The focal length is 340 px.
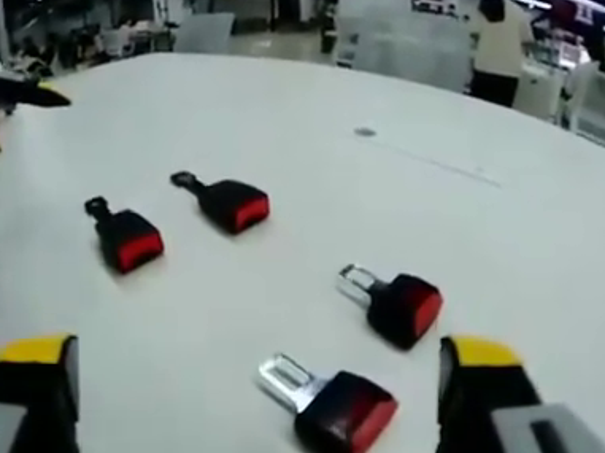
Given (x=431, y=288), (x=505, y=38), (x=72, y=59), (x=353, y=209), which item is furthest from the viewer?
(x=72, y=59)

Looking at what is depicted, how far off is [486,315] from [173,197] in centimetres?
36.2

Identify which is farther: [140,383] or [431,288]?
[431,288]

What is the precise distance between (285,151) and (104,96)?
0.679m

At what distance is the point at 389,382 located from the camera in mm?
213

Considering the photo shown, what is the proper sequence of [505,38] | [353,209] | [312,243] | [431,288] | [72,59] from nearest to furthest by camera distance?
[431,288]
[312,243]
[353,209]
[505,38]
[72,59]

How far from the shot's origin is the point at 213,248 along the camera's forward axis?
1.030 ft

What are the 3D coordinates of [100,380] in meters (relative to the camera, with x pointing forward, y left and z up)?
(0.186, 0.135, -0.114)

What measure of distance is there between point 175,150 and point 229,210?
0.240 m

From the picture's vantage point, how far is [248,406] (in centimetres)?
19.3

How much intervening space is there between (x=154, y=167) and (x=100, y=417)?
363mm

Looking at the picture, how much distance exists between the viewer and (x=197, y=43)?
1.505m

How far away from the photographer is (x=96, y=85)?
950 millimetres

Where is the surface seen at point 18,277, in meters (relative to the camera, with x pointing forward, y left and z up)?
(0.243, 0.279, -0.060)

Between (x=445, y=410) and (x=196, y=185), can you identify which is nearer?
(x=445, y=410)

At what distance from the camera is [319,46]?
15.533 feet

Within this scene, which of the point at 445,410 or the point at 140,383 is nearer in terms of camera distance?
the point at 445,410

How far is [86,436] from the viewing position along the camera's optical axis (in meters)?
0.150

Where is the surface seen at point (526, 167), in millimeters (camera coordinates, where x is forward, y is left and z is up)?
(530, -435, 96)

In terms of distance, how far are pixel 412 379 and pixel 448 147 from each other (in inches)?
18.56

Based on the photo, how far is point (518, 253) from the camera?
12.99 inches

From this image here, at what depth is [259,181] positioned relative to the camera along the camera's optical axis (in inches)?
16.62

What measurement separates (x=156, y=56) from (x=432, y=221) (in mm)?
1723
